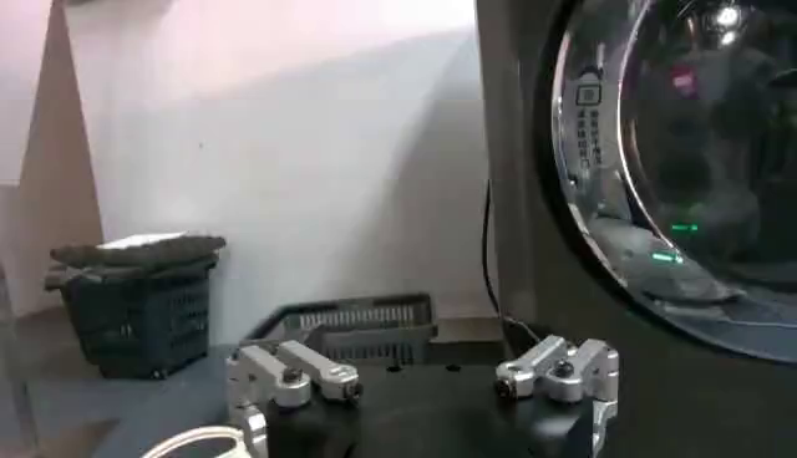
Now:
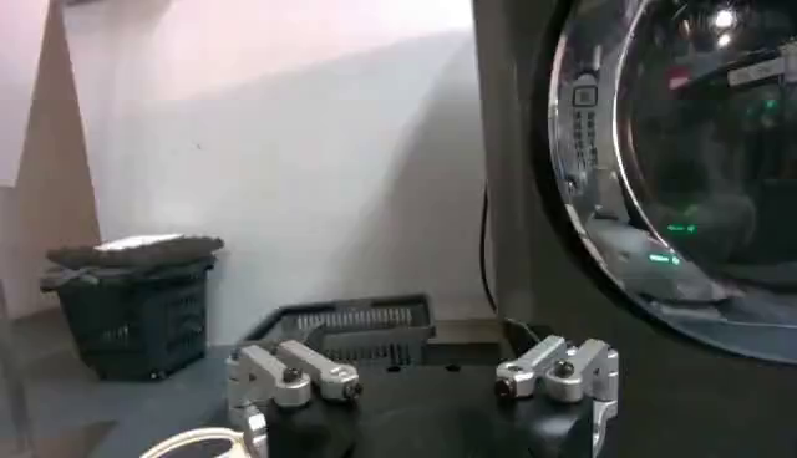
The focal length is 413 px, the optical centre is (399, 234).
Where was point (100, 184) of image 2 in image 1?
[103, 184]
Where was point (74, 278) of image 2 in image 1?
[77, 276]
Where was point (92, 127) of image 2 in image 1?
[95, 127]
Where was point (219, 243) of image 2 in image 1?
[222, 242]
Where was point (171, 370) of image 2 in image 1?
[173, 369]
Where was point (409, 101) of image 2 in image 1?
[410, 100]
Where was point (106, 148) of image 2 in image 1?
[109, 148]
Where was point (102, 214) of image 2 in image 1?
[105, 213]
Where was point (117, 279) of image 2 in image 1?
[121, 278]
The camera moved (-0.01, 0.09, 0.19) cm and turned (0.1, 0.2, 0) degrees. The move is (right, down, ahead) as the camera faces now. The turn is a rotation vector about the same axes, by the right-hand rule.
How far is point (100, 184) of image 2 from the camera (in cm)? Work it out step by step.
Same point in image 1: (103, 184)
Lens distortion: small
With the camera's turn undone = (103, 184) rotated by (-0.1, -0.2, 0) degrees = (101, 185)
Shift in x = 101 − 100 = 1 px, too small to triangulate
Depth by eye ≈ 163.5 cm
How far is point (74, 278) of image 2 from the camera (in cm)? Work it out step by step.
Same point in image 1: (77, 276)
Lens distortion: small
With the camera's turn undone = (77, 276) rotated by (-0.1, -0.2, 0) degrees = (75, 277)
Shift in x = 75 − 74 = 1 px, too small to triangulate
Depth by eye ≈ 123.7 cm
